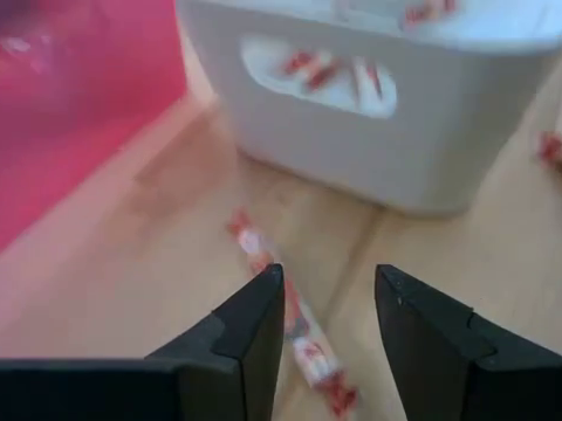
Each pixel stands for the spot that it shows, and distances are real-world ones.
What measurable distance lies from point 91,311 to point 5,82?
9.2 cm

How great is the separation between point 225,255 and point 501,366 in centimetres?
11.8

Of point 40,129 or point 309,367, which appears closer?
point 309,367

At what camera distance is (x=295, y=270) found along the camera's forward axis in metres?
0.150

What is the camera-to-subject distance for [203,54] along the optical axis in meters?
0.148

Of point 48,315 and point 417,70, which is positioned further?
point 48,315

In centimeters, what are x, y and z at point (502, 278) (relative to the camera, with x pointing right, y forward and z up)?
(8.3, 13.7, -2.6)

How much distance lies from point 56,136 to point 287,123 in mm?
104

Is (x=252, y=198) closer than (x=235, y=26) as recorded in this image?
No

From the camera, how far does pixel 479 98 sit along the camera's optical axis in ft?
0.331

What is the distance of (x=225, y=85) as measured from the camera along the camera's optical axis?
0.155 meters

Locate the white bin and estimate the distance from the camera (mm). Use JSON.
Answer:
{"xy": [410, 130], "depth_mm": 121}

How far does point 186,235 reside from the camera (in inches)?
6.54

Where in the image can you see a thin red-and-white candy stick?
(290, 331)

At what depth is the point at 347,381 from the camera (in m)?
0.121

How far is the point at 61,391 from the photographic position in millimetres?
36

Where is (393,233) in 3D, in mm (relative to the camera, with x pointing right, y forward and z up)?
(47, 155, -9)

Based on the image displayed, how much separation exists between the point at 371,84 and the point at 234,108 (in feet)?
0.250

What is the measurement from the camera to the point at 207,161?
7.61 inches
